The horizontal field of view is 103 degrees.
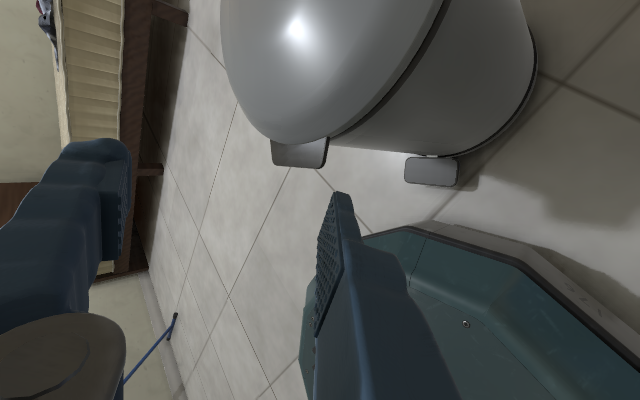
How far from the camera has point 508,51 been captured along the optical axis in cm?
25.2

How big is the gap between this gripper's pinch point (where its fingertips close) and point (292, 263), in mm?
711

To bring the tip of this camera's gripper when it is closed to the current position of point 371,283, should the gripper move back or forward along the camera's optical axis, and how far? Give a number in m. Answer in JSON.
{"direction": "back", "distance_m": 0.073}

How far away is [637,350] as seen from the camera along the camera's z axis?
0.260 meters

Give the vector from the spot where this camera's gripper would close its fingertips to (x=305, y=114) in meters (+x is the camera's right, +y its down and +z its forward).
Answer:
(-0.013, -0.073, 0.049)

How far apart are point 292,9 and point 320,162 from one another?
0.105m

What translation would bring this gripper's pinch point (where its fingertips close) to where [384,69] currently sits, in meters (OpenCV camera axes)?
(0.037, -0.088, 0.012)

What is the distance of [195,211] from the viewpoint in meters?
1.372

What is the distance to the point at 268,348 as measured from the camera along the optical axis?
96.9 centimetres

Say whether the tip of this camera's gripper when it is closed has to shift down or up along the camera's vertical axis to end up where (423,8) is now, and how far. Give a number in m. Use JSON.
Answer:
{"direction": "up", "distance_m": 0.113}

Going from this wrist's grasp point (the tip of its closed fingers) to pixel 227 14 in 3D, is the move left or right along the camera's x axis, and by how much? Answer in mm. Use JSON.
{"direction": "left", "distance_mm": 88}

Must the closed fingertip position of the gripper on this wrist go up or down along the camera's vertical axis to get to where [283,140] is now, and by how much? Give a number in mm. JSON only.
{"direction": "up", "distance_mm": 63}

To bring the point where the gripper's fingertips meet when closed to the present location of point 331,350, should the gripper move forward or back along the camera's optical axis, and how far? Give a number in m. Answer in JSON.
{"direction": "back", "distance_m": 0.077}

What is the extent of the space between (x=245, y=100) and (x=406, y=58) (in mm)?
152

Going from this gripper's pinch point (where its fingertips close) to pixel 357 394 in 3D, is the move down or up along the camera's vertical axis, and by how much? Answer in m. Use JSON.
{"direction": "down", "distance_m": 0.026}

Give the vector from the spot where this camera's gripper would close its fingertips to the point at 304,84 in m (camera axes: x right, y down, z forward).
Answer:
(-0.013, -0.091, 0.039)

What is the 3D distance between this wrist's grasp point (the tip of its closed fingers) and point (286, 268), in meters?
0.744

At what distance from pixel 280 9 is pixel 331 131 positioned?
0.294 ft

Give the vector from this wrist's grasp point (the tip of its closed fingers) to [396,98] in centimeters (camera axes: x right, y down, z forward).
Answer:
(5.3, -8.2, 4.2)

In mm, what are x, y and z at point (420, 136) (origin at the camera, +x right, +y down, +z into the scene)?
(110, -69, 279)
